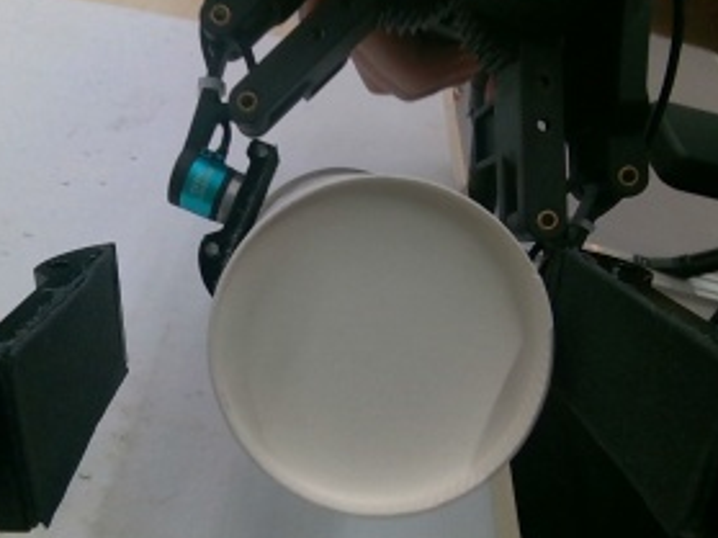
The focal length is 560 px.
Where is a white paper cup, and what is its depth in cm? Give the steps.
Location: (379, 341)
Endpoints: (213, 320), (549, 371)
Size in the image = √((549 − 213)² + (371 − 320)²) = 340 px
Real size ≈ 5.1 cm
Distance from the camera = focal length × real size ÷ size in the image = 560 × 5.1 ÷ 340 = 8.4 cm
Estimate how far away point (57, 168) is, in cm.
31.3
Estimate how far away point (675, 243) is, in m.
1.202
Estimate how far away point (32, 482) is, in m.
0.071
